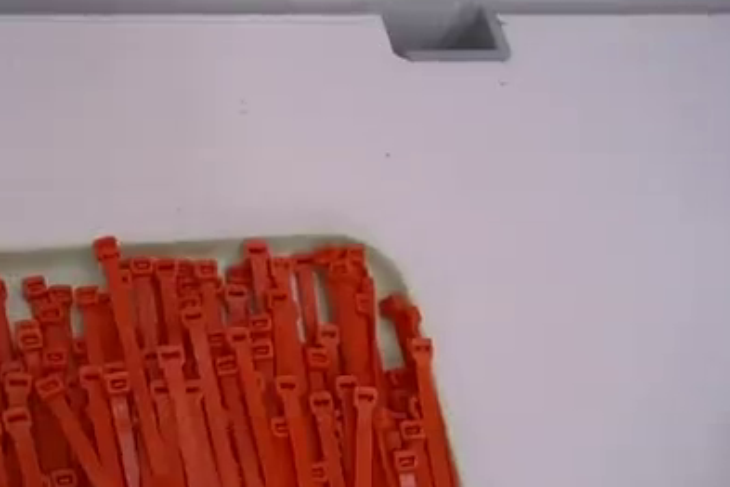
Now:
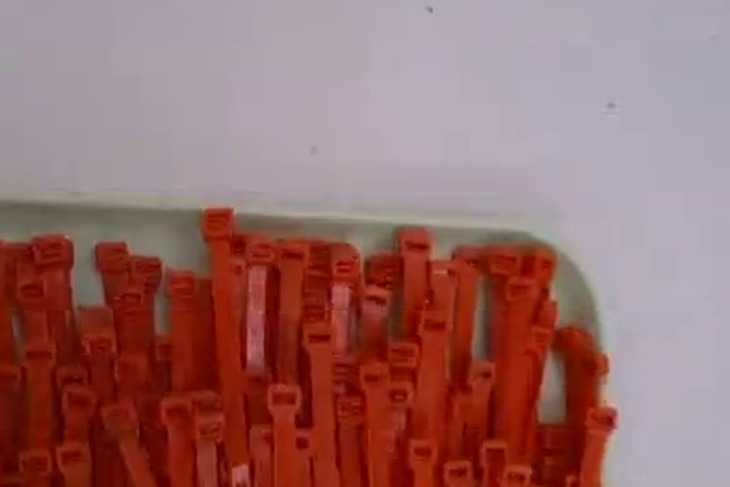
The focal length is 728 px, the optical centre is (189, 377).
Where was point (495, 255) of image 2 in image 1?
[318, 252]
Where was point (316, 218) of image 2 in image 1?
[180, 242]
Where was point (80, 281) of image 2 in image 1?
[13, 308]
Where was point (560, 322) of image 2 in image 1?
[380, 293]
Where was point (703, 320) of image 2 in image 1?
[497, 286]
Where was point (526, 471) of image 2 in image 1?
[373, 392]
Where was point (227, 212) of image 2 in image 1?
[112, 239]
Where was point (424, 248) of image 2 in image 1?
[263, 251]
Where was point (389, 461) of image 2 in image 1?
[262, 398]
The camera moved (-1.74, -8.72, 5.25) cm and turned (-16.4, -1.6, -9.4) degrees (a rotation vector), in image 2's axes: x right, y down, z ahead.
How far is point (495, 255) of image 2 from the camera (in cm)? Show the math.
Same point in image 1: (318, 252)
Lens distortion: small
With the camera's turn undone = (318, 252) rotated by (16.4, 1.6, 9.4) degrees = (391, 47)
Disparity in y = 47 - 255 = -208 px
Pixels from centre = 47 - 377 = -330 px
Depth = (focal length · move down - pixels from centre · move ahead) / disparity = (728 · (-8.72) - (-330) · 5.25) / (-208) = (-6348.16 - (-1732.5)) / (-208) = -4615.66 / (-208) = 22.2 cm
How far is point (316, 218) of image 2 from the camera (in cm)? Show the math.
Same point in image 1: (180, 242)
Lens distortion: small
With the camera's turn undone = (180, 242) rotated by (16.4, 1.6, 9.4) degrees = (243, 11)
Disparity in y = 11 - 218 = -207 px
Pixels from centre = 11 - 377 = -366 px
Depth = (focal length · move down - pixels from centre · move ahead) / disparity = (728 · (-8.72) - (-366) · 5.25) / (-207) = (-6348.16 - (-1921.5)) / (-207) = -4426.66 / (-207) = 21.4 cm
